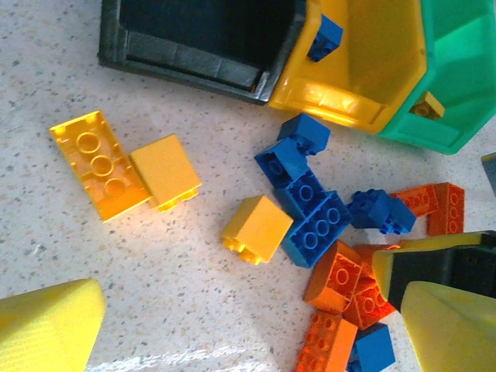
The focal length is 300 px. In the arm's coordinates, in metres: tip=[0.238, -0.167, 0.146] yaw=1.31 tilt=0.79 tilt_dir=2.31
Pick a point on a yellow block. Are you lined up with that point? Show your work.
Yellow block: pixel (166, 170)
Going straight down, the gripper lands at: (161, 262)
Offset right in the picture ≈ -0.007 m
Offset up in the picture ≈ 0.059 m
Picture right, in the arm's axes = (cos(yaw), sin(yaw)) = (cos(1.31), sin(1.31)) = (0.258, 0.966)
Picture up, in the arm's axes = (-sin(yaw), cos(yaw)) = (-0.966, 0.258)
Move = offset right * picture right + offset up * picture up = -0.007 * (0.258, 0.966) + 0.059 * (-0.966, 0.258) = (-0.059, 0.008) m
New position = tip + move = (0.238, -0.167) + (-0.059, 0.008) = (0.179, -0.159) m
Distance to move = sqrt((-0.059)^2 + 0.008^2) = 0.060 m
Lined up (within 0.02 m)? 0.060 >= 0.02, so no
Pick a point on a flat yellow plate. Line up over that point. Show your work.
Flat yellow plate: pixel (98, 163)
Going straight down, the gripper lands at: (161, 262)
Offset right in the picture ≈ -0.045 m
Offset up in the picture ≈ 0.063 m
Picture right, in the arm's axes = (cos(yaw), sin(yaw)) = (cos(1.31), sin(1.31)) = (0.258, 0.966)
Picture up, in the arm's axes = (-sin(yaw), cos(yaw)) = (-0.966, 0.258)
Move = offset right * picture right + offset up * picture up = -0.045 * (0.258, 0.966) + 0.063 * (-0.966, 0.258) = (-0.072, -0.027) m
New position = tip + move = (0.238, -0.167) + (-0.072, -0.027) = (0.166, -0.194) m
Distance to move = sqrt((-0.072)^2 + (-0.027)^2) = 0.077 m
Lined up to begin with (within 0.02 m)? 0.077 >= 0.02, so no
